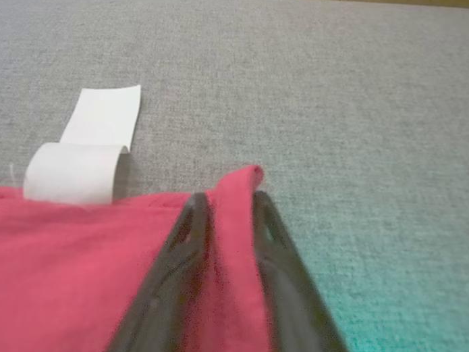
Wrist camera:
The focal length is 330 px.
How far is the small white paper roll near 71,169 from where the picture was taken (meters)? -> 0.102 meters.
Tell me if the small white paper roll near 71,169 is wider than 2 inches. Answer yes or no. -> No.
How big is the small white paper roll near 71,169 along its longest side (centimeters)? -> 2.8 centimeters.
